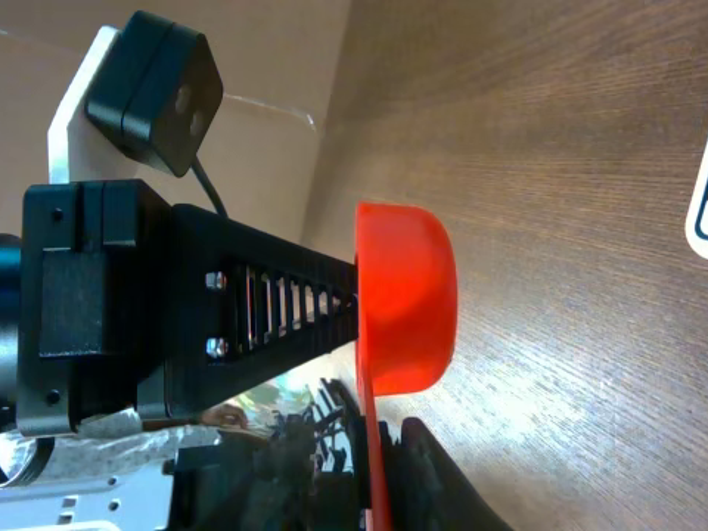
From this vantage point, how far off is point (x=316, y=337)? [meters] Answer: 0.160 m
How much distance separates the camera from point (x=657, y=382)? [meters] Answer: 0.199 m
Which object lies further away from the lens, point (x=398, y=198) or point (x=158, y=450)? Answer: point (x=398, y=198)
